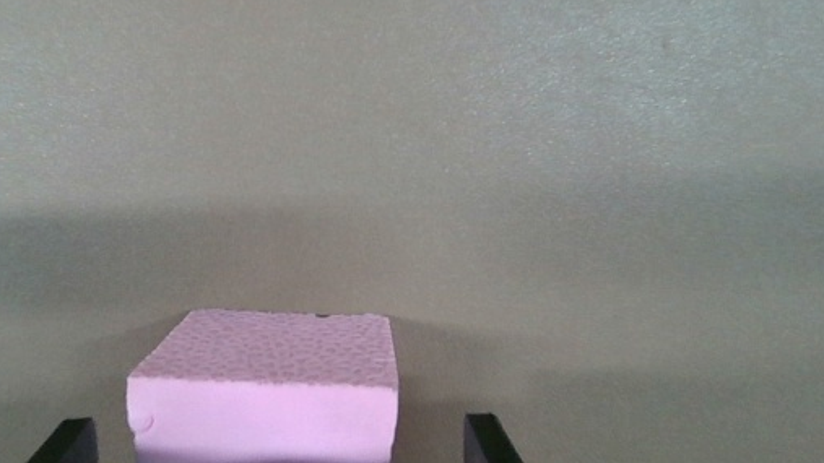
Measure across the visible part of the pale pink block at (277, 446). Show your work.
Physical size ≈ 5.2 cm
Edges: (134, 446), (392, 446)
Size in pixels = 392 - 134 = 258 px
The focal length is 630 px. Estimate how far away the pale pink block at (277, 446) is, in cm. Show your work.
Distance from the camera = focal length * physical size / size in pixels = 630 * 5.2 / 258 = 12.7 cm
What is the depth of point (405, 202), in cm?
18.4
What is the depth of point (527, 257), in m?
0.183
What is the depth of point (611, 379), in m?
0.184
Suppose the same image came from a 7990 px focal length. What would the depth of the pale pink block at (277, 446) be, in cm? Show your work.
Distance from the camera = focal length * physical size / size in pixels = 7990 * 5.2 / 258 = 161.0 cm
